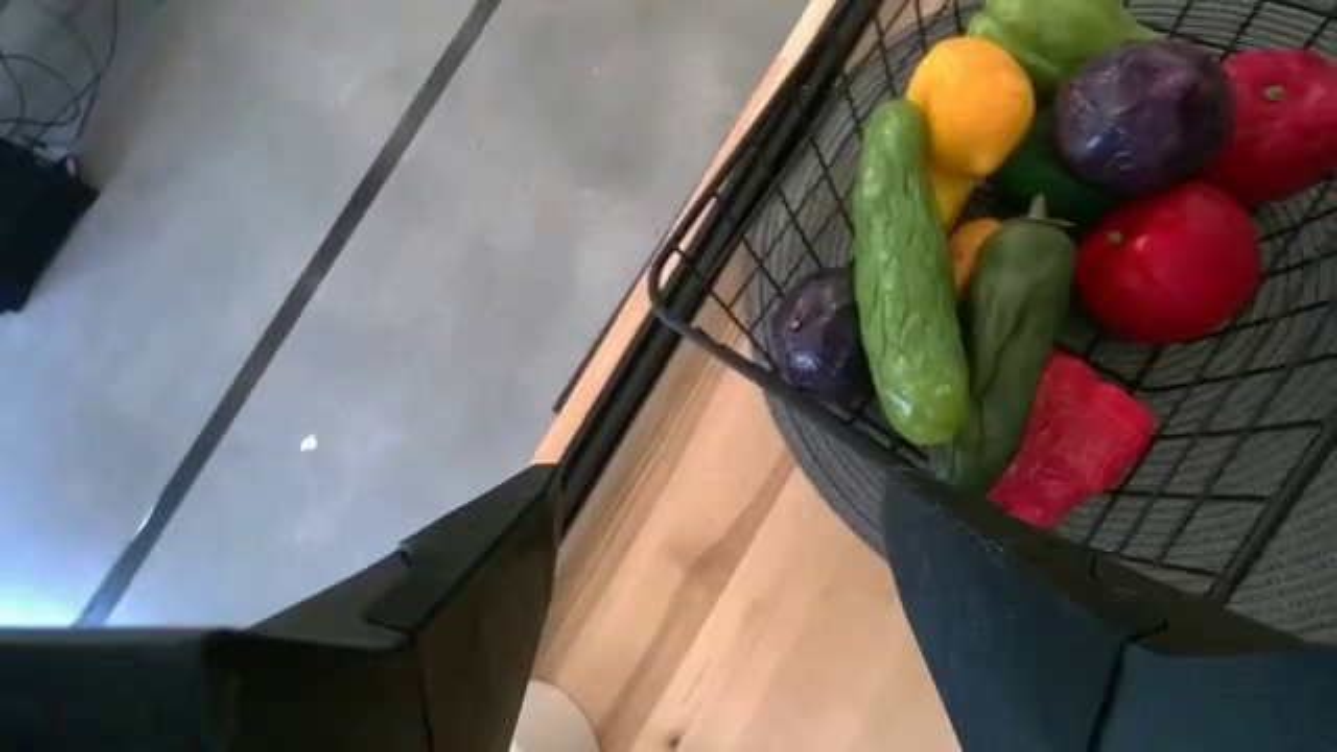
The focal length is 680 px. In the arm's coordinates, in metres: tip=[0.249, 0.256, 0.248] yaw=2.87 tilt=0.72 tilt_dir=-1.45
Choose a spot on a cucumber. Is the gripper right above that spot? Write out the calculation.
Cucumber: pixel (903, 262)
Spot straight below the gripper: (858, 563)
Error right in the image ≈ 0.035 m
Error up in the image ≈ 0.118 m
Image right, in the arm's axes = (cos(yaw), sin(yaw)) = (cos(2.87), sin(2.87)) = (-0.963, 0.268)
Image up, in the arm's axes = (-sin(yaw), cos(yaw)) = (-0.268, -0.963)
Move = error right × image right + error up × image up = 0.035 × (-0.963, 0.268) + 0.118 × (-0.268, -0.963) = (-0.065, -0.104) m
Goal = tip + move = (0.249, 0.256) + (-0.065, -0.104) = (0.184, 0.152) m
Length of the move = √((-0.065)² + (-0.104)²) = 0.123 m
Lined up (within 0.02 m)? 0.123 ≥ 0.02, so no
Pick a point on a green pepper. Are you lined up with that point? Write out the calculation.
Green pepper: pixel (1056, 49)
Spot straight below the gripper: (858, 563)
Error right in the image ≈ 0.114 m
Error up in the image ≈ 0.227 m
Image right, in the arm's axes = (cos(yaw), sin(yaw)) = (cos(2.87), sin(2.87)) = (-0.963, 0.268)
Image up, in the arm's axes = (-sin(yaw), cos(yaw)) = (-0.268, -0.963)
Move = error right × image right + error up × image up = 0.114 × (-0.963, 0.268) + 0.227 × (-0.268, -0.963) = (-0.171, -0.188) m
Goal = tip + move = (0.249, 0.256) + (-0.171, -0.188) = (0.078, 0.068) m
Length of the move = √((-0.171)² + (-0.188)²) = 0.254 m
Lined up (within 0.02 m)? 0.254 ≥ 0.02, so no
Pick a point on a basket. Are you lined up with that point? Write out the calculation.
Basket: pixel (1218, 514)
Spot straight below the gripper: (858, 563)
Error right in the image ≈ 0.158 m
Error up in the image ≈ 0.017 m
Image right, in the arm's axes = (cos(yaw), sin(yaw)) = (cos(2.87), sin(2.87)) = (-0.963, 0.268)
Image up, in the arm's axes = (-sin(yaw), cos(yaw)) = (-0.268, -0.963)
Move = error right × image right + error up × image up = 0.158 × (-0.963, 0.268) + 0.017 × (-0.268, -0.963) = (-0.157, 0.026) m
Goal = tip + move = (0.249, 0.256) + (-0.157, 0.026) = (0.092, 0.282) m
Length of the move = √((-0.157)² + 0.026²) = 0.159 m
Lined up (within 0.02 m)? 0.159 ≥ 0.02, so no
